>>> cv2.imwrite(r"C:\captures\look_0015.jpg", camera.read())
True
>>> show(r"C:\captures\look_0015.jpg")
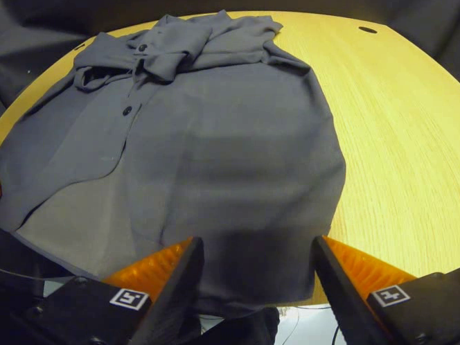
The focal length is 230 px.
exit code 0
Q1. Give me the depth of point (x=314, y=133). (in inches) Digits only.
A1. 7

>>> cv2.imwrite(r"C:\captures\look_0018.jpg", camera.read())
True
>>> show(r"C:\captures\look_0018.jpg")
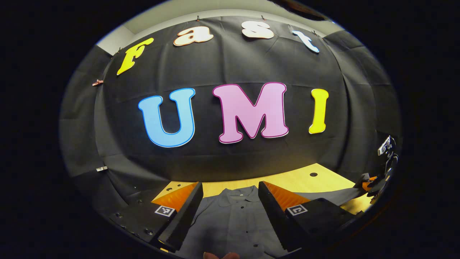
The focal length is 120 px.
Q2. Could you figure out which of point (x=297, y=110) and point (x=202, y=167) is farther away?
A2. point (x=202, y=167)

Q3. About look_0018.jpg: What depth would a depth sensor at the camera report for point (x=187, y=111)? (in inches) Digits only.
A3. 20

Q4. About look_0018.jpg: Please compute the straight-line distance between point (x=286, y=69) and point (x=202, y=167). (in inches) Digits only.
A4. 30

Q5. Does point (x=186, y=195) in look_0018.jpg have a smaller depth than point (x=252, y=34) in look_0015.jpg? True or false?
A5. True

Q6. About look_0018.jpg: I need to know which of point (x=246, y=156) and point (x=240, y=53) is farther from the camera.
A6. point (x=246, y=156)

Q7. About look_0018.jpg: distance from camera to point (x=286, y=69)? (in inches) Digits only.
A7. 18

